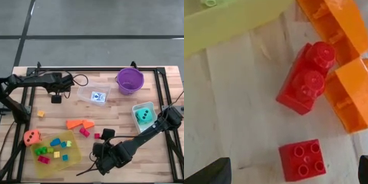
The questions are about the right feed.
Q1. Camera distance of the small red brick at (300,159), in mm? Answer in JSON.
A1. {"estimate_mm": 213}

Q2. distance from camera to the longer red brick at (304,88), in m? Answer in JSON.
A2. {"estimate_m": 0.212}

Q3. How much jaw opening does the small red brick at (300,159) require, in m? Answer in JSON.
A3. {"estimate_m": 0.035}

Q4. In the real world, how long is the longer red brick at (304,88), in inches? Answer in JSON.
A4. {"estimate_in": 2.6}

